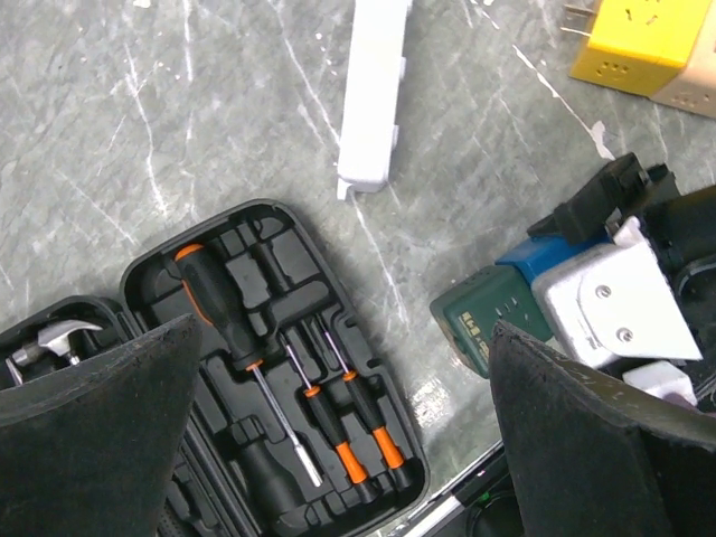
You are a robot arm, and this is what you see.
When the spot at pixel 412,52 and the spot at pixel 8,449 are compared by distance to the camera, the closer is the spot at pixel 8,449.
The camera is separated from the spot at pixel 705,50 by 11.6 inches.
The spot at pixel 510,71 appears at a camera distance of 14.0 inches.
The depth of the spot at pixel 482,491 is 14.5 inches.
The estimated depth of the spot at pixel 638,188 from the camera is 10.6 inches.
